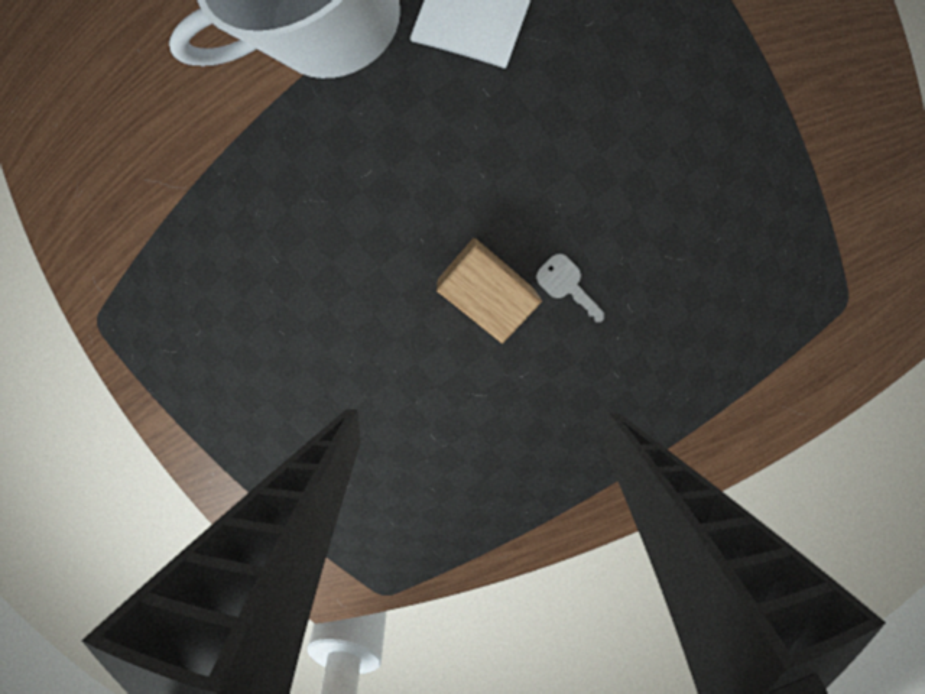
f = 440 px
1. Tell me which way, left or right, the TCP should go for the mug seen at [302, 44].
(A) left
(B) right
(A)
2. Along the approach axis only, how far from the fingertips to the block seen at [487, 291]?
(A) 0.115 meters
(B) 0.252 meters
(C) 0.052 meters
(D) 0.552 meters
(A)
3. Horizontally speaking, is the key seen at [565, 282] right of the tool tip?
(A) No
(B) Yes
(B)
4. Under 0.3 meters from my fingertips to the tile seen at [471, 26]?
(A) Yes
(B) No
(A)
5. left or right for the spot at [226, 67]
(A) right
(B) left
(B)
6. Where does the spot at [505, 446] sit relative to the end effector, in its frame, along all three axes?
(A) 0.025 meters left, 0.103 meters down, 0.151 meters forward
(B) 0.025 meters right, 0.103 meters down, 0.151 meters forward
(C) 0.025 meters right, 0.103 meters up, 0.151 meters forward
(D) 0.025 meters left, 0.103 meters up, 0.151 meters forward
(B)
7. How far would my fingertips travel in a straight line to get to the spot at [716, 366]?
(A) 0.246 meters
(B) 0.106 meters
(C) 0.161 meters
(A)
